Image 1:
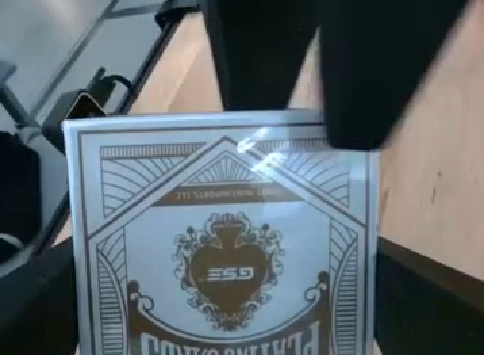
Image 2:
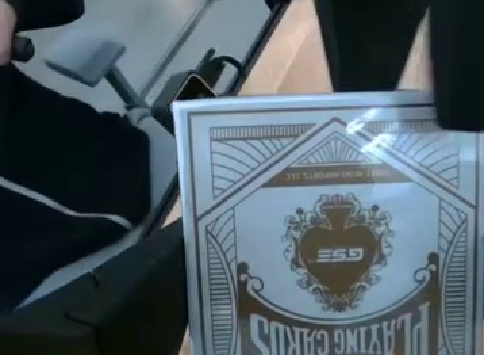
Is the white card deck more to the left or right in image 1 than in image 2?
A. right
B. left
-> B.
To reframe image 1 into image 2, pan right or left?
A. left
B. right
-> A.
